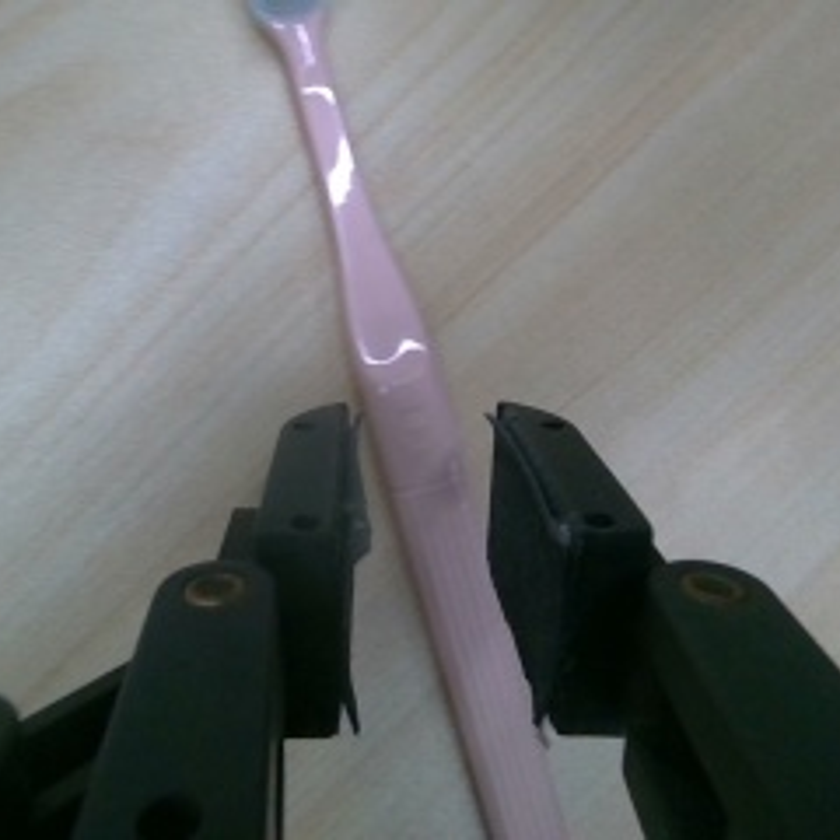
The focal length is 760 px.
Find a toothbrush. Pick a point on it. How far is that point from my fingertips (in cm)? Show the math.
Where the fingertips would meet: pixel (414, 470), depth ~ 11.4 cm
Toothbrush: pixel (379, 330), depth ~ 12.4 cm
Ahead = object depth - fingertip depth = 12.4 - 11.4 = 1.0 cm
Right of the fingertips ~ -0.5 cm
Down from the fingertips ~ -2.2 cm
Straight-line distance = sqrt(ahead**2 + right**2 + down**2) = sqrt(1.0**2 + (-0.5)**2 + (-2.2)**2) = 2.5 cm
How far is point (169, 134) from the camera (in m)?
0.118
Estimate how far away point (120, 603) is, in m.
0.119
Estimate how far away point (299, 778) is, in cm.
12.6
